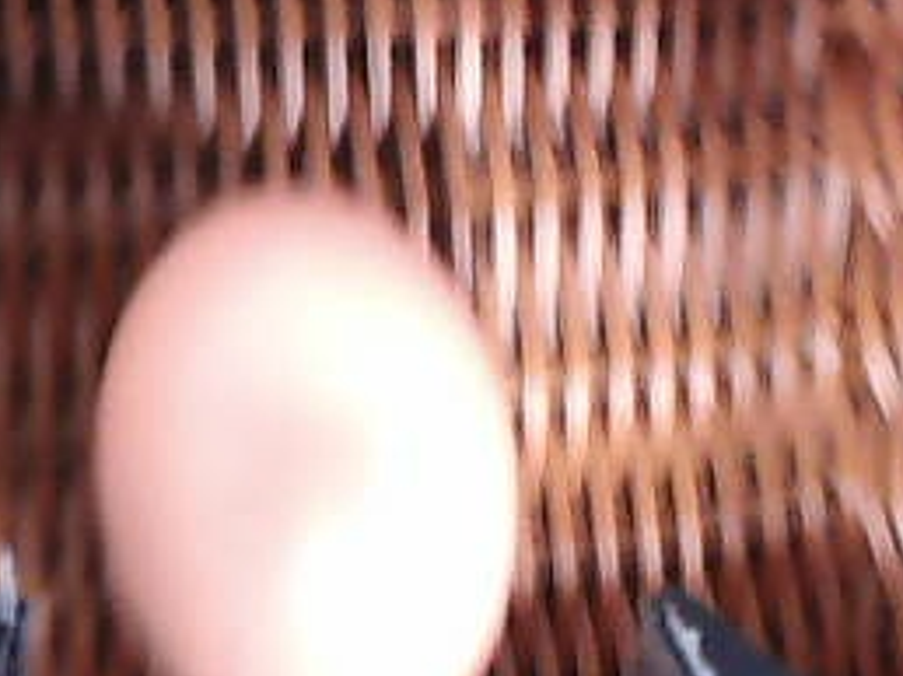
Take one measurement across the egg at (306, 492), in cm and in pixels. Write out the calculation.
Physical span ≈ 4.4 cm
Opposite edges: (96, 492), (516, 492)
Span in pixels = 516 − 96 = 420 px
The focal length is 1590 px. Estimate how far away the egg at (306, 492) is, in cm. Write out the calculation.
Distance = focal length × physical span / span in pixels = 1590 × 4.4 / 420 = 16.7 cm
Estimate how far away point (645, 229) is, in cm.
19.4
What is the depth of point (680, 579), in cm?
19.8
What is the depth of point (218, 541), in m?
0.155
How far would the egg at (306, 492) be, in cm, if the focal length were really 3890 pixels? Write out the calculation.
Distance = focal length × physical span / span in pixels = 3890 × 4.4 / 420 = 40.8 cm
